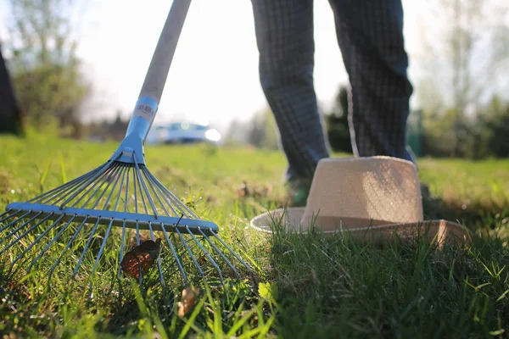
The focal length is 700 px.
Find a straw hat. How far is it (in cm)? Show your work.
Pixel: (364, 203)
Edges: (255, 217), (469, 232)
Size in the image = √((469 − 255)² + (232 − 217)²) = 215 px
Real size ≈ 34.9 cm
Distance = focal length × real size ÷ size in the image = 700 × 34.9 ÷ 215 = 113.6 cm
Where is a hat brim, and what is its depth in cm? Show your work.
Pixel: (366, 231)
Edges: (250, 221), (471, 235)
Size in the image = √((471 − 250)² + (235 − 221)²) = 221 px
Real size ≈ 33.1 cm
Distance = focal length × real size ÷ size in the image = 700 × 33.1 ÷ 221 = 104.8 cm
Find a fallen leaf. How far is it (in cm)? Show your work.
Pixel: (141, 258)
Edges: (124, 272), (160, 240)
Size in the image = √((160 − 124)² + (272 − 240)²) = 48 px
Real size ≈ 6.2 cm
Distance = focal length × real size ÷ size in the image = 700 × 6.2 ÷ 48 = 90.4 cm
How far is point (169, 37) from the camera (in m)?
1.12
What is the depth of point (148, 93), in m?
1.10
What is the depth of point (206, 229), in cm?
91.9
